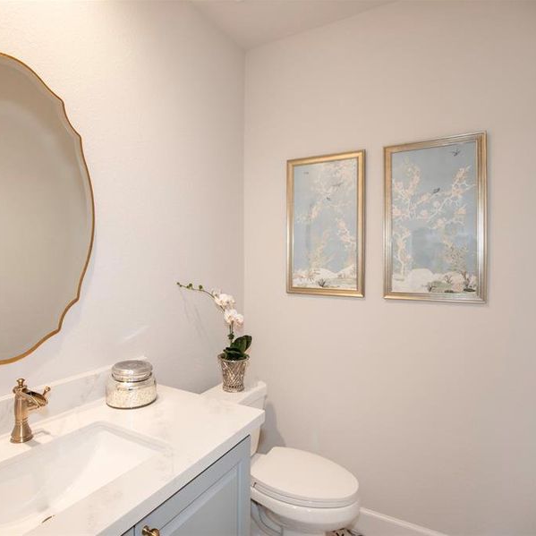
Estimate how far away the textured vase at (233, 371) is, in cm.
184.3
